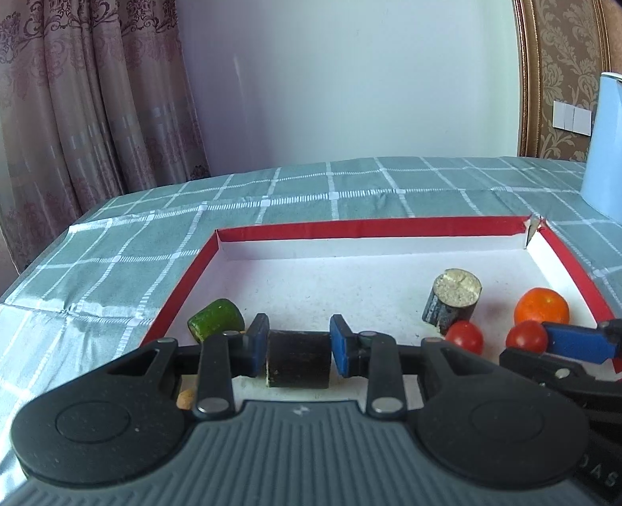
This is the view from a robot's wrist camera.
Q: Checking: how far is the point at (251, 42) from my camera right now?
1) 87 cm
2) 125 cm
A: 1
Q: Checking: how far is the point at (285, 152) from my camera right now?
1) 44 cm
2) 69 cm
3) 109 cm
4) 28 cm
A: 3
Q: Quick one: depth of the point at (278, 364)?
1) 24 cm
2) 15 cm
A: 2
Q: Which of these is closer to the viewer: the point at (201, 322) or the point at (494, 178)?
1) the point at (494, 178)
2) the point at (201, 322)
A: 2
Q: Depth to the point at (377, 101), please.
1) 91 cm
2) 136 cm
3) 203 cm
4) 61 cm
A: 1
